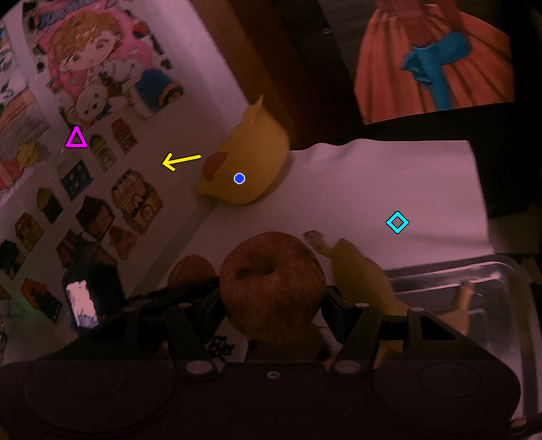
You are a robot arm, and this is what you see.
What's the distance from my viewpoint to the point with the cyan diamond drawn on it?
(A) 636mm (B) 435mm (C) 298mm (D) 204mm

(C)

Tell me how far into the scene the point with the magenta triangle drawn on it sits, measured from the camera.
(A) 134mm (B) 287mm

(B)

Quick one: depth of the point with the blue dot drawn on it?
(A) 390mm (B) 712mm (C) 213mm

(A)

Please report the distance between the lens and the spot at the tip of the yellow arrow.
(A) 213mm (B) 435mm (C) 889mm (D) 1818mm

(B)

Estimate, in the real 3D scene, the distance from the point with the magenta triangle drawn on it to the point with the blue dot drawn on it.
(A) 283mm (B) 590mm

(A)

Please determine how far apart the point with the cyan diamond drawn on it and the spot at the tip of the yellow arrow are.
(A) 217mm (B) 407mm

(B)

